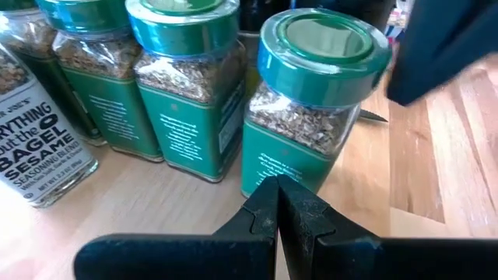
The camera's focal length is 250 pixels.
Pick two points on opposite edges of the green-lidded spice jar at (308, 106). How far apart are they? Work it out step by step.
True size ~ 4.1 cm
Endpoints: (252, 96), (357, 116)
Size in pixels = sqrt((357 - 252)**2 + (116 - 96)**2) = 107 px
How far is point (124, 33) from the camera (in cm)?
10.7
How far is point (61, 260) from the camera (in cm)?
13.4
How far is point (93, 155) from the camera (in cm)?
17.5
